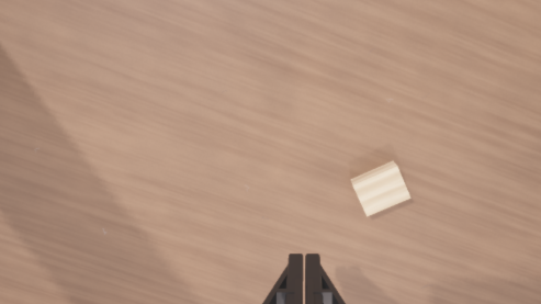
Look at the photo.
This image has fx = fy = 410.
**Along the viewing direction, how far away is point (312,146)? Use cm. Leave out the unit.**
22.6

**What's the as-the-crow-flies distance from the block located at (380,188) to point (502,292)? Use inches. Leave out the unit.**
4.2

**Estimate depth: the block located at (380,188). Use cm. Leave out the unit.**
21.7

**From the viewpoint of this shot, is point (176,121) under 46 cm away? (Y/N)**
Y

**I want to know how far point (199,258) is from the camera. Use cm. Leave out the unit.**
24.8

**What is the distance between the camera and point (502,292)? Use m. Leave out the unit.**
0.237

